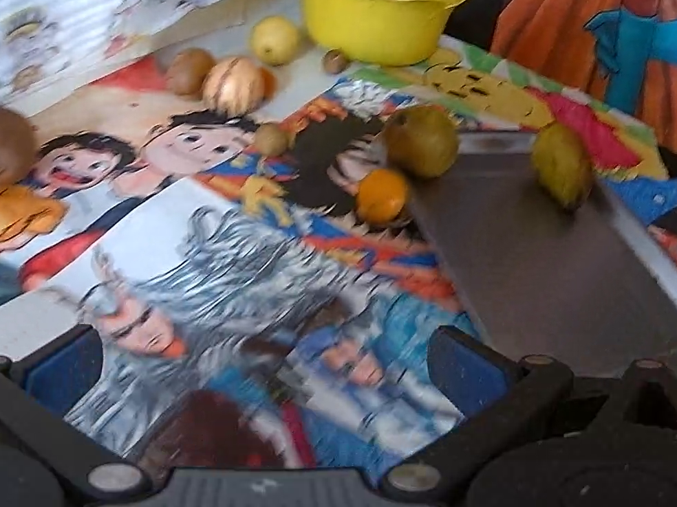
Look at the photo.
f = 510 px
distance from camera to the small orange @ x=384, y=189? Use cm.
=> 32.4 cm.
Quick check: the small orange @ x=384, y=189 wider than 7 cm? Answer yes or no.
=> no
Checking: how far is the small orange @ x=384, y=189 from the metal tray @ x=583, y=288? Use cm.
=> About 15.3 cm.
